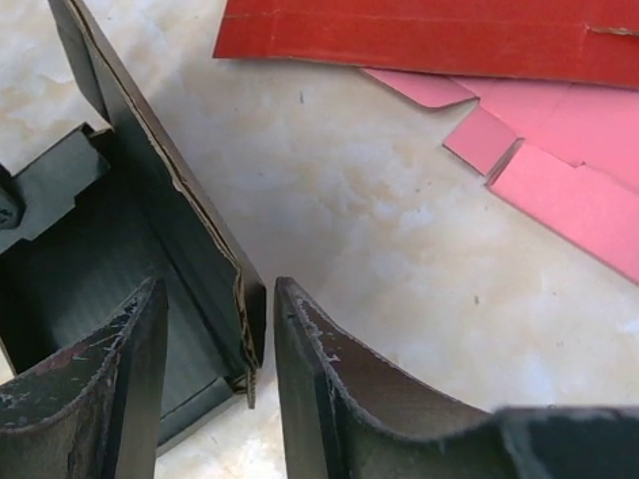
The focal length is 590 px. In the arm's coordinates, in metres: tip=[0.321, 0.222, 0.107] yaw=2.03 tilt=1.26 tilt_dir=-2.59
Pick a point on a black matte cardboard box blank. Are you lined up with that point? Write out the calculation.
Black matte cardboard box blank: at (122, 224)
Spot straight below the gripper: (290, 347)
Error right in the image ≈ -0.073 m
Error up in the image ≈ 0.057 m
Image right, in the arm's axes = (cos(yaw), sin(yaw)) = (cos(2.03), sin(2.03)) = (-0.443, 0.896)
Image up, in the arm's axes = (-sin(yaw), cos(yaw)) = (-0.896, -0.443)
Move = error right × image right + error up × image up = -0.073 × (-0.443, 0.896) + 0.057 × (-0.896, -0.443) = (-0.019, -0.091) m
New position = tip + move = (0.321, 0.222) + (-0.019, -0.091) = (0.302, 0.131) m
Length of the move = √((-0.019)² + (-0.091)²) = 0.093 m
Lined up (within 0.02 m)? 0.093 ≥ 0.02, so no
